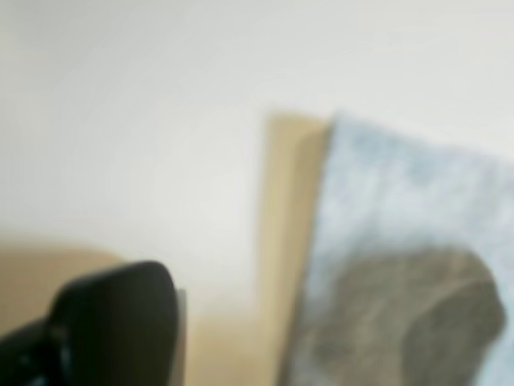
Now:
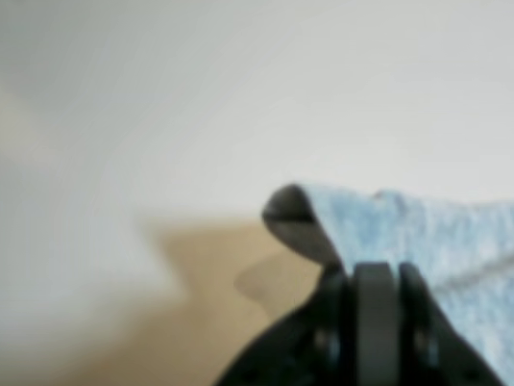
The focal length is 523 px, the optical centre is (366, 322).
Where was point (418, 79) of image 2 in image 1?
[480, 173]
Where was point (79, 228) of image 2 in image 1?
[41, 223]
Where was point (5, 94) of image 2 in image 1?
out of view
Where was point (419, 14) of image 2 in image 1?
[496, 104]
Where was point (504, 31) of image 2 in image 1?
out of view
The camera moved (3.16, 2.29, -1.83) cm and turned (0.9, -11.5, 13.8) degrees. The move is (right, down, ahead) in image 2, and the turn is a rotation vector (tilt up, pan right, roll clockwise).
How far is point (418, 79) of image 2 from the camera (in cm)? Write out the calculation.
Same point in image 1: (480, 173)
Lens distortion: small
Without the rotation = (480, 173) rotated by (-0.9, 11.5, -13.8) degrees = (553, 136)
Disparity in x = 553 − 418 = 135 px
Pixels from centre = 553 − 366 = 187 px
Depth = (focal length × move right − pixels from centre × move ahead) / disparity = (523 × 3.16 − 187 × (-1.83)) / 135 = (1652.68 − (-342.21)) / 135 = 1994.89 / 135 = 14.8 cm
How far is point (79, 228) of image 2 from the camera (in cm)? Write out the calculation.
Same point in image 1: (41, 223)
Lens distortion: small
Without the rotation = (41, 223) rotated by (-0.9, 11.5, -13.8) degrees = (160, 301)
Disparity in x = 160 − 79 = 81 px
Pixels from centre = 160 − 366 = -206 px
Depth = (focal length × move right − pixels from centre × move ahead) / disparity = (523 × 3.16 − (-206) × (-1.83)) / 81 = (1652.68 − 376.98) / 81 = 1275.7 / 81 = 15.7 cm
